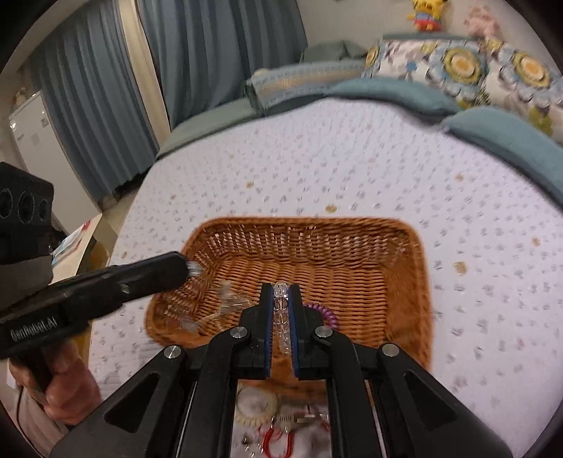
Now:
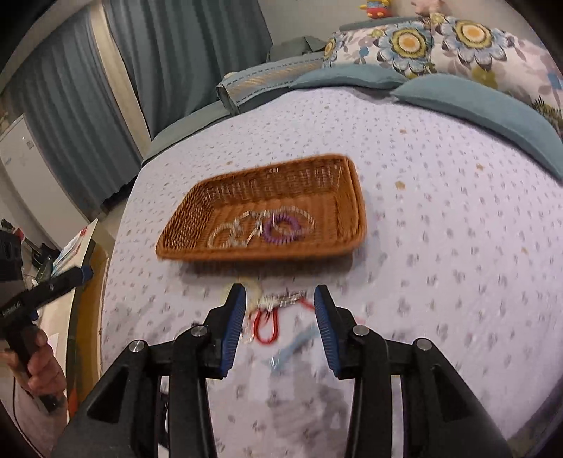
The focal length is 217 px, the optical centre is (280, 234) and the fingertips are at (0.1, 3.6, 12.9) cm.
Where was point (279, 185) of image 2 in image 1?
[314, 248]
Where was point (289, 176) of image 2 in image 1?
[330, 239]
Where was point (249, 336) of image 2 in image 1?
[257, 449]
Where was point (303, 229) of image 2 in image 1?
[341, 324]
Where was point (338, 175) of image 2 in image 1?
[396, 250]
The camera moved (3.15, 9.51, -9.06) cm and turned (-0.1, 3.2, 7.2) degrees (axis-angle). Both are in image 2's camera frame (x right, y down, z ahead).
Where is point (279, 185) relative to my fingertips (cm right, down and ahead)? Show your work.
In image 1: (314, 248)
Lens distortion: small
Corrected for the turn = (314, 248) rotated by (0.1, -3.2, -7.2) degrees = (303, 244)
Parallax in y = 244 − 185 = 59 px
Pixels from centre = 244 − 234 = 10 px
Depth = (focal length × move down − pixels from centre × move ahead) / parallax = (217 × 9.51 − 10 × (-9.06)) / 59 = (2063.67 − (-90.6)) / 59 = 2154.27 / 59 = 36.5 cm
Right of the camera ≈ -0.3 cm
Down from the camera ≈ -8.3 cm
From the fingertips = (right, down, depth) − fingertips = (-0.3, -8.3, 36.5) − (0.1, 3.6, 12.9) = (-0.4, -11.9, 23.6) cm
Would closing now pinch that exact spot? no
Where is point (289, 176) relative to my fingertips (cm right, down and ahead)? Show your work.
In image 1: (330, 239)
Lens distortion: small
Corrected for the turn = (330, 239) rotated by (0.1, -3.2, -7.2) degrees = (318, 233)
Parallax in y = 233 − 176 = 57 px
Pixels from centre = 233 − 234 = -1 px
Depth = (focal length × move down − pixels from centre × move ahead) / parallax = (217 × 9.51 − (-1) × (-9.06)) / 57 = (2063.67 − 9.06) / 57 = 2054.61 / 57 = 36.0 cm
Right of the camera ≈ 1.5 cm
Down from the camera ≈ -9.8 cm
From the fingertips = (right, down, depth) − fingertips = (1.5, -9.8, 36.0) − (0.1, 3.6, 12.9) = (1.4, -13.4, 23.1) cm
Would closing now pinch that exact spot? no
